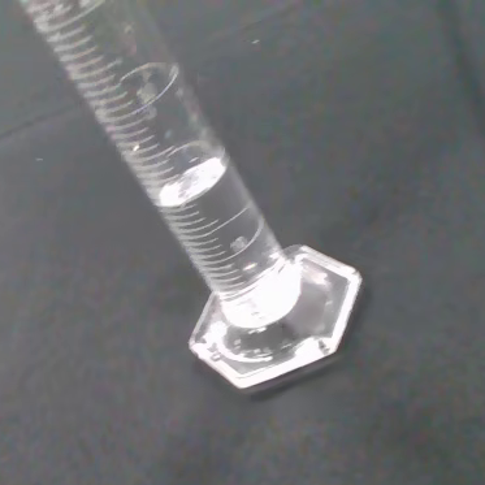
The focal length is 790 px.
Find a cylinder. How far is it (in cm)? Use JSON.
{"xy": [107, 44], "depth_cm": 19.9}
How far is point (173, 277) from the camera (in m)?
0.324
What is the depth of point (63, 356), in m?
0.324
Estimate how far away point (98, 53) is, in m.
0.200
